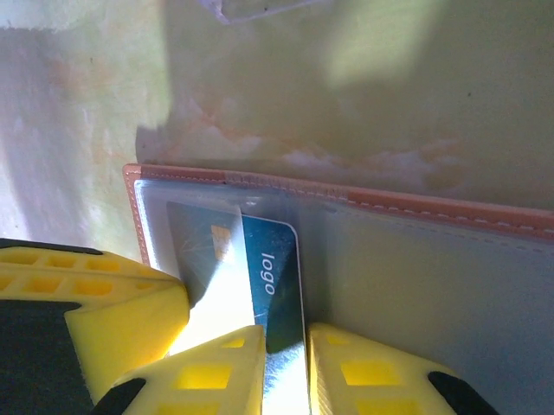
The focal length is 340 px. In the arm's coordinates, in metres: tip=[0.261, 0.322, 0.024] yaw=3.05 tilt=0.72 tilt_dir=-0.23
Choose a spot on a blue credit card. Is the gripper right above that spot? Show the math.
Blue credit card: pixel (273, 269)
Where the gripper would land: (294, 332)
Offset right in the image ≈ -0.008 m
Offset up in the image ≈ 0.017 m
Image right, in the arm's axes = (cos(yaw), sin(yaw)) = (cos(3.05), sin(3.05)) = (-0.996, 0.091)
Image up, in the arm's axes = (-sin(yaw), cos(yaw)) = (-0.091, -0.996)
Move = offset right * image right + offset up * image up = -0.008 * (-0.996, 0.091) + 0.017 * (-0.091, -0.996) = (0.006, -0.018) m
Goal = tip + move = (0.261, 0.322) + (0.006, -0.018) = (0.267, 0.304) m
Distance to move = sqrt(0.006^2 + (-0.018)^2) = 0.019 m
Lined up (within 0.02 m)? 0.019 < 0.02, so yes
